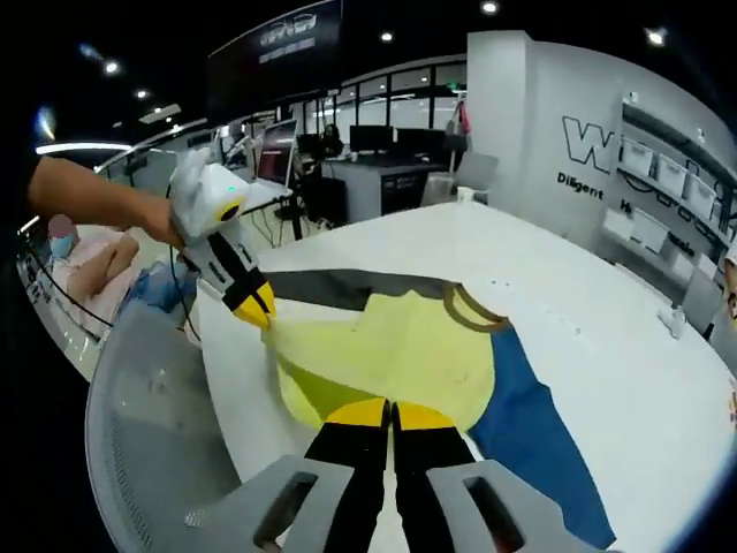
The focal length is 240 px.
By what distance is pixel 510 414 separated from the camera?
0.859 ft

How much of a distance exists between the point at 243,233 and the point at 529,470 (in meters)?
0.45

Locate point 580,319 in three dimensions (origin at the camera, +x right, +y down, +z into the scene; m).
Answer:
(0.446, 0.070, 0.411)

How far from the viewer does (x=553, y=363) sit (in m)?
0.33

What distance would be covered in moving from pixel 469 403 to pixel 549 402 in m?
0.13

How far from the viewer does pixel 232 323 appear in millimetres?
399

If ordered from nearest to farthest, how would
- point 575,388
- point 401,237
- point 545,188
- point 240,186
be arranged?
point 240,186 < point 575,388 < point 401,237 < point 545,188

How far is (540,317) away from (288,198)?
0.75m

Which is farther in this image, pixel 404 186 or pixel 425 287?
pixel 404 186

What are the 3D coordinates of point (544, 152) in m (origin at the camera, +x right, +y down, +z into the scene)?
(1.649, -1.389, 1.794)

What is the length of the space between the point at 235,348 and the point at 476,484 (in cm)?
41.0

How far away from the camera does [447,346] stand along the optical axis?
1.198 ft

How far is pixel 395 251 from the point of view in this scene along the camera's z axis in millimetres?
626

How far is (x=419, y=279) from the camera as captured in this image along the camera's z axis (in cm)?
50.5

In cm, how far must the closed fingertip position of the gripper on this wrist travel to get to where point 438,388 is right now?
20.2

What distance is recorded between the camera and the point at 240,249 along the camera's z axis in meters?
0.24

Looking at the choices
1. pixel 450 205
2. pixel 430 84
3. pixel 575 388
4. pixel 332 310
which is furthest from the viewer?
pixel 430 84

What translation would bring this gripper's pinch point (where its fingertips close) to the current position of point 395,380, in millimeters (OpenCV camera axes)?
(7, 70, 187)

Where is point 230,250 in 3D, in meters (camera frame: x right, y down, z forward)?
(-0.166, -0.042, 0.227)

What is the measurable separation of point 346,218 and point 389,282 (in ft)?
7.78

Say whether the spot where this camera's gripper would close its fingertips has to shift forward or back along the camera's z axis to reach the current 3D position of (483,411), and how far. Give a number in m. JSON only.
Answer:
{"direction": "forward", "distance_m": 0.138}

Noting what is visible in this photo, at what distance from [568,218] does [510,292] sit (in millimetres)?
2247

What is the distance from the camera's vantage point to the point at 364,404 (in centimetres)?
9.7

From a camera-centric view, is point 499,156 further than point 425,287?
Yes

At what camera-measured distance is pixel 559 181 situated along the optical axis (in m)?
1.82

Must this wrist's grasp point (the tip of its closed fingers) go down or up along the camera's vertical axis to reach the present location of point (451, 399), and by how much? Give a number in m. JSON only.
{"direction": "down", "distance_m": 0.090}

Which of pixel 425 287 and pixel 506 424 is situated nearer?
pixel 506 424
